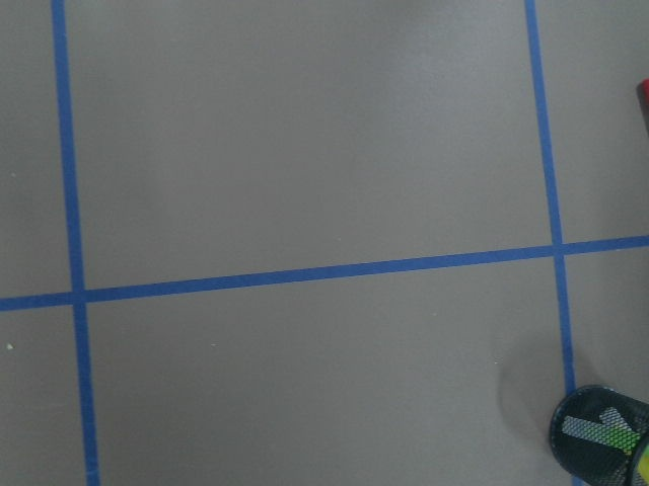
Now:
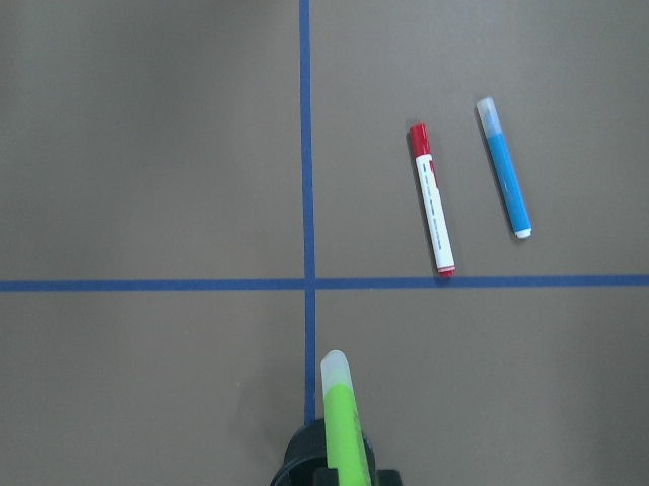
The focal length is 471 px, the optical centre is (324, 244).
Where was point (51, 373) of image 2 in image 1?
[285, 377]
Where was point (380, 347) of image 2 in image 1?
[631, 309]
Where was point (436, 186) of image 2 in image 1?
out of view
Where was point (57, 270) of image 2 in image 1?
[278, 258]
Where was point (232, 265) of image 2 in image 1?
[477, 236]
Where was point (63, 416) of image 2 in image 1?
[306, 424]
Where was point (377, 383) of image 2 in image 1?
[631, 345]
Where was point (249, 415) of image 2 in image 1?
[511, 394]
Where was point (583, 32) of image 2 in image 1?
out of view
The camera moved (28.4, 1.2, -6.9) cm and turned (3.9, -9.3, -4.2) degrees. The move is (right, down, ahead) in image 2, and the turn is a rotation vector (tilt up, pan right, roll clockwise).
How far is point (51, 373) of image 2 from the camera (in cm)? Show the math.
In image 1: (285, 377)
Lens distortion: small
With the camera's turn undone = (285, 377) rotated by (-3.9, 9.3, 4.2) degrees = (351, 412)
Disparity in x = 351 - 51 = 300 px
Pixels from centre = 351 - 324 = 27 px
Depth = (focal length × move right - pixels from centre × move ahead) / disparity = (471 × 28.4 - 27 × (-6.9)) / 300 = (13376.4 - (-186.3)) / 300 = 13562.7 / 300 = 45.2 cm
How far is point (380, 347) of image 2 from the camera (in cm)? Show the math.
In image 1: (631, 309)
Lens distortion: small
With the camera's turn undone = (631, 309) rotated by (-3.9, 9.3, 4.2) degrees = (752, 382)
Disparity in x = 752 - 380 = 372 px
Pixels from centre = 752 - 324 = 428 px
Depth = (focal length × move right - pixels from centre × move ahead) / disparity = (471 × 28.4 - 428 × (-6.9)) / 372 = (13376.4 - (-2953.2)) / 372 = 16329.6 / 372 = 43.9 cm
